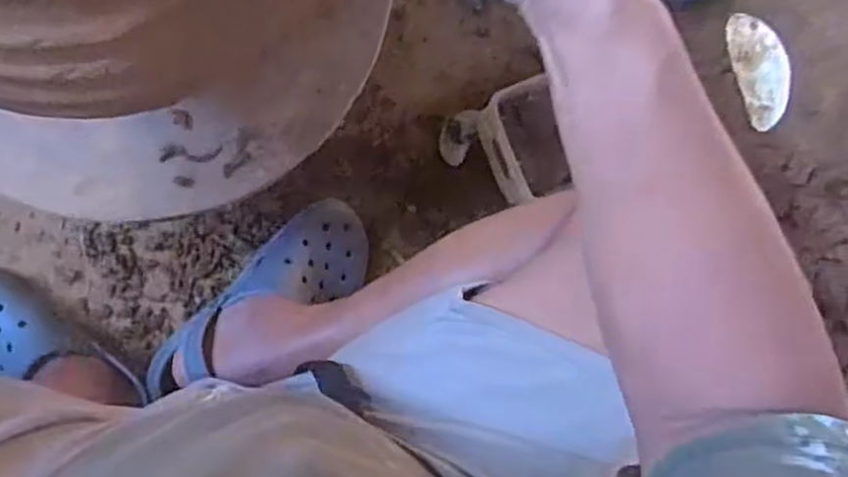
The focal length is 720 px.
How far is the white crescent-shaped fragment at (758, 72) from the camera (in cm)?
86.5
